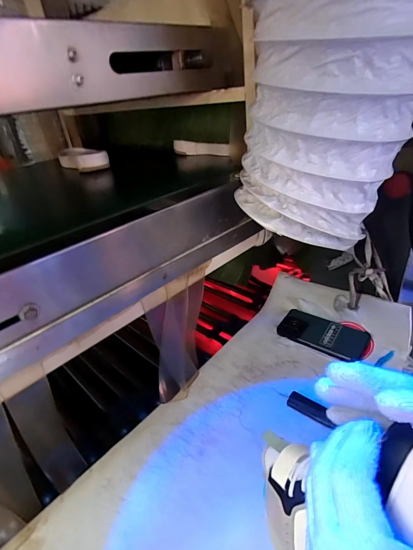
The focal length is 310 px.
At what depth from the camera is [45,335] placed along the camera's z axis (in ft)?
1.192

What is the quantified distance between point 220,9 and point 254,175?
24.5cm

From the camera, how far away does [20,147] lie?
102.4 centimetres

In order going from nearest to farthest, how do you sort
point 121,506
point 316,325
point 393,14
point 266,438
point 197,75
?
point 393,14
point 266,438
point 121,506
point 197,75
point 316,325

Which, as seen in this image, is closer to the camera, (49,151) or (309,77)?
(309,77)

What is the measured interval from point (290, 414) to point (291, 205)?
33.0cm

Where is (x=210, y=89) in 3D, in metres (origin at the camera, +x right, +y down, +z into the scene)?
(0.006, -0.325, 0.541)

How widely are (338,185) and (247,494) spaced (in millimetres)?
424

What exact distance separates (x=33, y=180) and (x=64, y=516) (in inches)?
39.38

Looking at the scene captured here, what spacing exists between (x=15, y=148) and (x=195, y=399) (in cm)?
97.4

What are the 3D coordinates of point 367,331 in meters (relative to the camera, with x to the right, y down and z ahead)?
(0.316, 0.110, 0.605)

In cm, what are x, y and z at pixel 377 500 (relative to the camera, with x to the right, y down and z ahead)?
(10.6, 14.0, 19.2)

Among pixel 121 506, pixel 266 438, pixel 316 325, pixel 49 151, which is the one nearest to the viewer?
pixel 266 438

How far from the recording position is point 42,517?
0.412 metres

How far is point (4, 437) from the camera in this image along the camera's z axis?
1.221 feet

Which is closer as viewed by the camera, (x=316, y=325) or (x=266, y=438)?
(x=266, y=438)

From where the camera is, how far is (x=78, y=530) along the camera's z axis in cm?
39.6

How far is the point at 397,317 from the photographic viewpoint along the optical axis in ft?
1.847

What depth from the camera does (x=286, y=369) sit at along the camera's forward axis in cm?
58.2

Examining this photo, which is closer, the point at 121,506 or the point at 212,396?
the point at 121,506

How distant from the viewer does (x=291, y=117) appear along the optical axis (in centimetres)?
36.8

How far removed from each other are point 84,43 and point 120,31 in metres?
0.053

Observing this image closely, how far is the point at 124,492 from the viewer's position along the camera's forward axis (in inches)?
16.86
